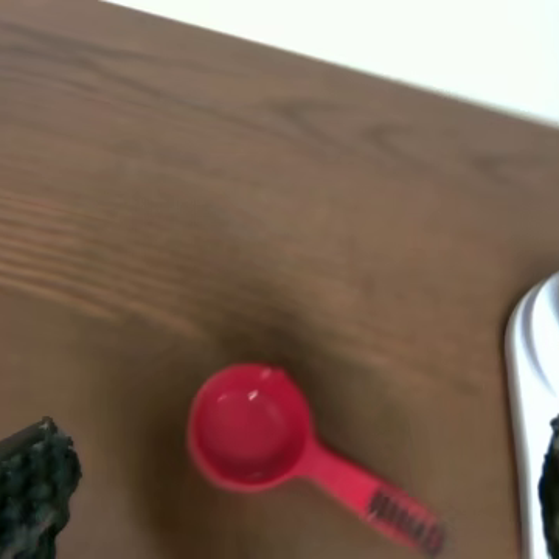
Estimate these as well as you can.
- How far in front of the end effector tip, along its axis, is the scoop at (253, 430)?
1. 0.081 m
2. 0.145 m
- 2
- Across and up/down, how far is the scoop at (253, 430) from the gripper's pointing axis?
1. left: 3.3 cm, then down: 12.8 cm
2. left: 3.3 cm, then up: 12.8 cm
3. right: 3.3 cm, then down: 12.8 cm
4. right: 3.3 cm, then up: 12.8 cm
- 1
